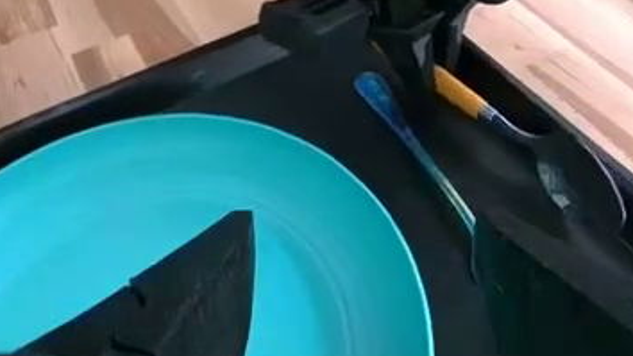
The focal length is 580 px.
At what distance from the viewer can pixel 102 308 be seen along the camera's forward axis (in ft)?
0.22

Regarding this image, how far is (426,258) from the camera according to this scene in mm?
307

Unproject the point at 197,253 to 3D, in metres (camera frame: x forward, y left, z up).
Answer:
(0.085, 0.017, -0.011)

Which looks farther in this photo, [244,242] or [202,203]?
[202,203]

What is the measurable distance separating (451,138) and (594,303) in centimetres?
28.9

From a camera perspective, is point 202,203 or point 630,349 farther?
point 202,203

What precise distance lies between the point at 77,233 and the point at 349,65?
20.2cm

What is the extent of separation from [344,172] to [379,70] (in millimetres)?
111

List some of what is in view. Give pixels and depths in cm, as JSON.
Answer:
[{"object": "fork", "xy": [385, 102], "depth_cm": 37.0}, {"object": "plate", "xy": [92, 240], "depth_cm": 31.5}]

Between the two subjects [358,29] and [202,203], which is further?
[202,203]

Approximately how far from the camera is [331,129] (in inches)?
14.23

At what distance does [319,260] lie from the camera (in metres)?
0.31

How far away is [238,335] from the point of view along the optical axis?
0.09 meters

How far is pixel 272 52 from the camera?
39.6 cm

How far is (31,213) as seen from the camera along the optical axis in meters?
0.31

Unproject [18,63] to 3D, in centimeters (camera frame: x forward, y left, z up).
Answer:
(41.5, 21.7, 8.4)

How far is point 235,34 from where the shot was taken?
15.25 inches

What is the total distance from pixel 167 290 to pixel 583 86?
36.8cm
